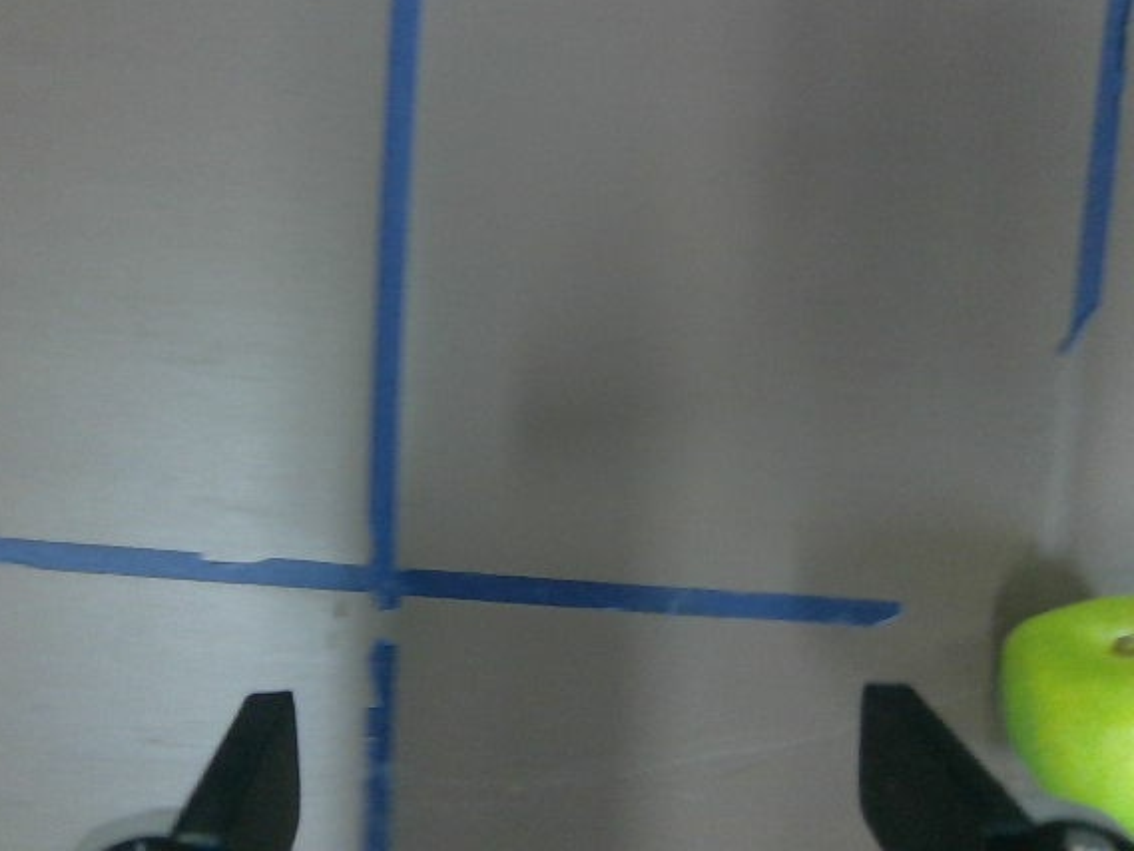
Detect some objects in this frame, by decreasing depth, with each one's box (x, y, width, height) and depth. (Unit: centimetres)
1. blue tape: [365, 640, 32, 211], 32.9 cm
2. blue tape: [401, 570, 500, 56], 32.8 cm
3. green apple: [1000, 596, 134, 237], 28.7 cm

